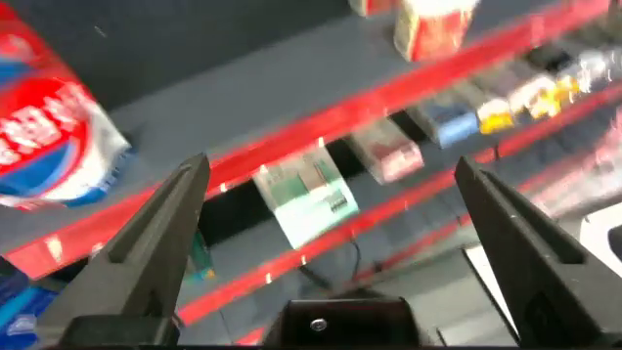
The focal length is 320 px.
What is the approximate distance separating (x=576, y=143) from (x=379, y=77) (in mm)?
1094

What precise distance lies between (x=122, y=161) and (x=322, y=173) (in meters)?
0.42

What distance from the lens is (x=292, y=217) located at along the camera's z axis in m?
0.68

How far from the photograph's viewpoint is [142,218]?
0.09 metres

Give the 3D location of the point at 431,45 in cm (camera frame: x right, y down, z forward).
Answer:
(14.6, -15.7, 39.2)

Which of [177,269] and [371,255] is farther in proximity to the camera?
[371,255]

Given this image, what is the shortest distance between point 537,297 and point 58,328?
0.11 metres

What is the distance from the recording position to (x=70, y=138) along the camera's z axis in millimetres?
291

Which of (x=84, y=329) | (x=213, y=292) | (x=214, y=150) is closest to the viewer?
(x=84, y=329)

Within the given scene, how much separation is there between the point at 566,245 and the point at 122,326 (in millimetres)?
108

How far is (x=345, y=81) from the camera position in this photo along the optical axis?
0.41m

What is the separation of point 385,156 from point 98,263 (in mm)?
736

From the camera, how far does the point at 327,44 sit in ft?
1.47

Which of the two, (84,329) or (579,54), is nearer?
(84,329)

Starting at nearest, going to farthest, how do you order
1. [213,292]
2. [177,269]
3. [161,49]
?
[177,269]
[161,49]
[213,292]

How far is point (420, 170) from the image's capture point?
801mm

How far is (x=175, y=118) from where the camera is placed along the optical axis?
0.39m

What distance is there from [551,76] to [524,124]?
0.459ft

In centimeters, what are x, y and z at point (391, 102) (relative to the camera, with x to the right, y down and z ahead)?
(10.3, -9.3, 41.5)

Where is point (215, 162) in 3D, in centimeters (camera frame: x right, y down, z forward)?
(-10.7, -1.3, 35.9)

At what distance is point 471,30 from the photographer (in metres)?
0.43

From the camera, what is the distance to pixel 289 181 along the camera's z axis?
0.69 metres

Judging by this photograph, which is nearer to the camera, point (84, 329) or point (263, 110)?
point (84, 329)
